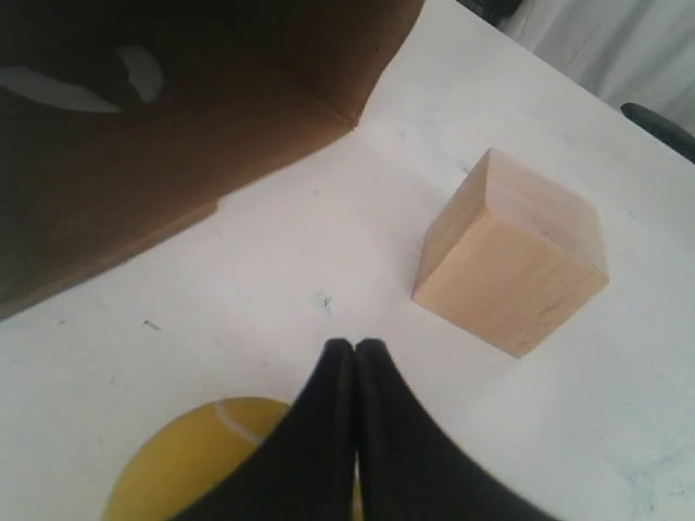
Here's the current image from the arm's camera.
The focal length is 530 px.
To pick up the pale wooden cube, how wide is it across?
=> About 8 centimeters.
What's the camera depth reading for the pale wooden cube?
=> About 22 centimeters.
